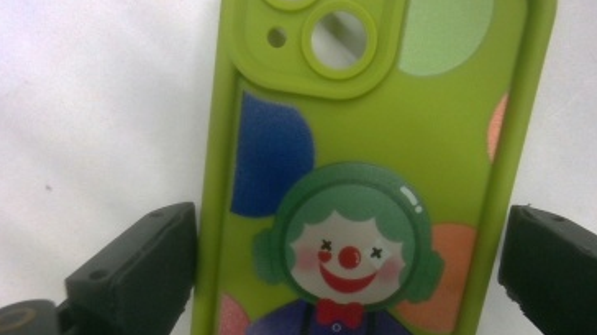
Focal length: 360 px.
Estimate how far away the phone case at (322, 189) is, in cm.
8.9
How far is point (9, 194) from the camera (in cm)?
10.1
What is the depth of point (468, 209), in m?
0.089
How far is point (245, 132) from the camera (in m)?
0.087
